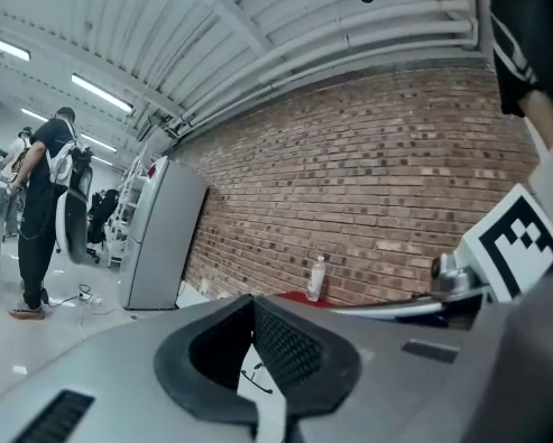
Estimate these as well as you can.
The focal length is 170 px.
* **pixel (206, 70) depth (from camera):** 161 centimeters
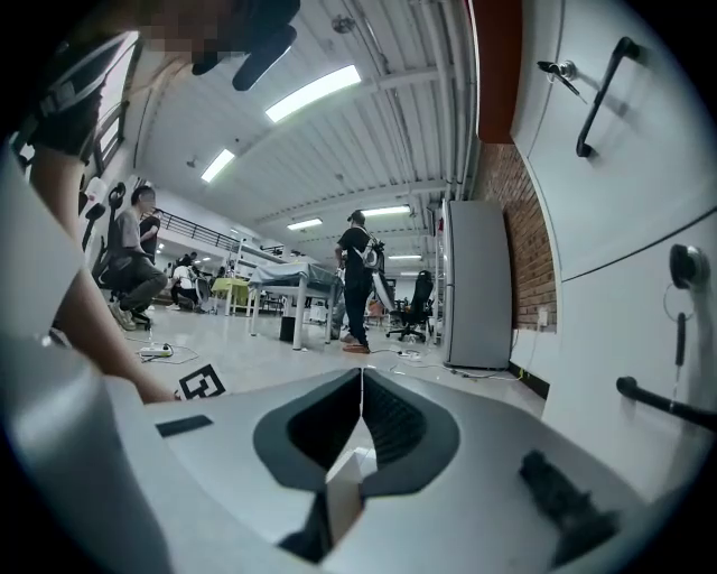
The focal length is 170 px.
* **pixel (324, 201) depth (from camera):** 371 centimeters
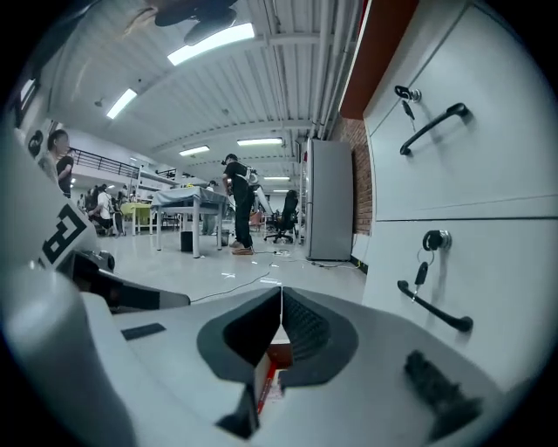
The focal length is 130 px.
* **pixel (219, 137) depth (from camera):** 308 centimeters
